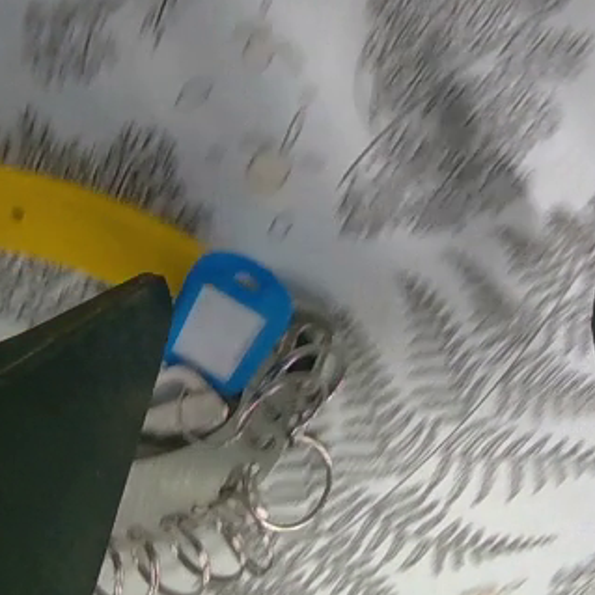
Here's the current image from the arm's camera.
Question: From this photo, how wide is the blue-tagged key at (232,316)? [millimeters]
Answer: 23

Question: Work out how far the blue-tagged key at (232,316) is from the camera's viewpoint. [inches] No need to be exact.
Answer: 6

